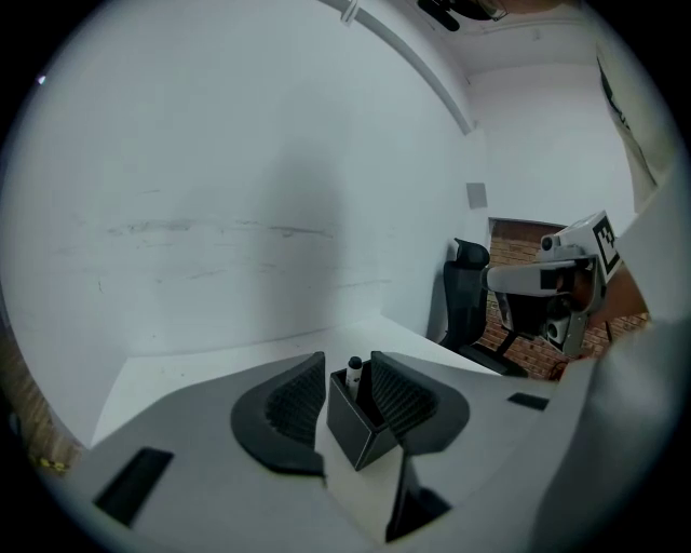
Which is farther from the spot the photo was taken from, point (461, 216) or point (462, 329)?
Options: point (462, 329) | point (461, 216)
point (461, 216)
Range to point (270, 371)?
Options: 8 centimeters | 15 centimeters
8 centimeters
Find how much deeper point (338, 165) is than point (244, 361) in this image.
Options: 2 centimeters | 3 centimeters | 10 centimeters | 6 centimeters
10 centimeters
